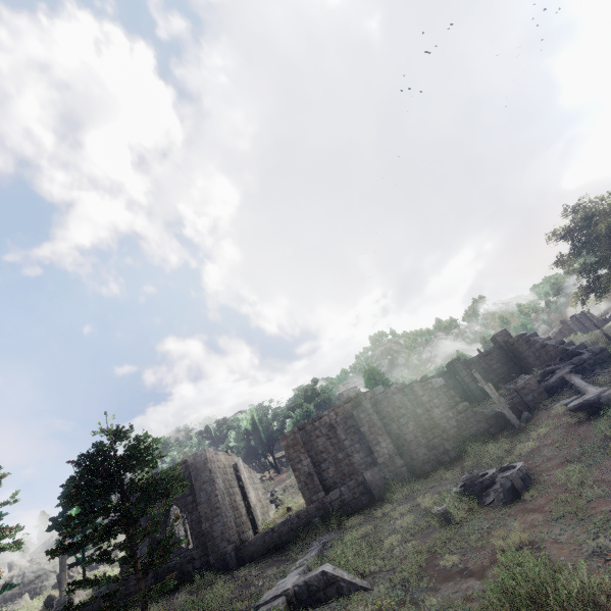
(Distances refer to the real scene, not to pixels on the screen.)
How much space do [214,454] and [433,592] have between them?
18.4 metres

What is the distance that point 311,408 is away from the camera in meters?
49.5

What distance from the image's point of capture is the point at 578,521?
8442 millimetres

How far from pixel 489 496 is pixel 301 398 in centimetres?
5424

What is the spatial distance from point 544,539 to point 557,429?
7.93m

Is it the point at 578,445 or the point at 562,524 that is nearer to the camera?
the point at 562,524

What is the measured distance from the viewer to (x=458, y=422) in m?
19.8

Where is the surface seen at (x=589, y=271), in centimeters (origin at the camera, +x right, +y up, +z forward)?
(1916, 223, 2167)

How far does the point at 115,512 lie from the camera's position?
12.3m

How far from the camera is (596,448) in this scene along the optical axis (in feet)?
37.9

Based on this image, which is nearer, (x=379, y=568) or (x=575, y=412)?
(x=379, y=568)

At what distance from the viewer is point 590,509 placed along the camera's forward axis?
871cm

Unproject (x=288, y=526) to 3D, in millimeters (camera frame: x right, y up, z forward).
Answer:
(-1002, -12980, 19358)

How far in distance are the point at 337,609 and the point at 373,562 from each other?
3213 millimetres

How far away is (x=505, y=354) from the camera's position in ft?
95.6

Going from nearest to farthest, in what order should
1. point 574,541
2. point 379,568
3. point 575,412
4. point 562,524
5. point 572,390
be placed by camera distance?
point 574,541
point 562,524
point 379,568
point 575,412
point 572,390

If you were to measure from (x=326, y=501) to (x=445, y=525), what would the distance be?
30.7 feet

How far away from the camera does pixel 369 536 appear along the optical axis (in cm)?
1430

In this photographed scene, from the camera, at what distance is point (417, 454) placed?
19.7 m

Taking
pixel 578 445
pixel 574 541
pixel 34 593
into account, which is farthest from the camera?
pixel 34 593

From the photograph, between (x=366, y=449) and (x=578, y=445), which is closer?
(x=578, y=445)

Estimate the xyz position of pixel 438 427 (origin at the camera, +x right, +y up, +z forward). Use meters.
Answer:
(8.12, -7.52, 19.97)

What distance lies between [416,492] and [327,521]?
5.21m
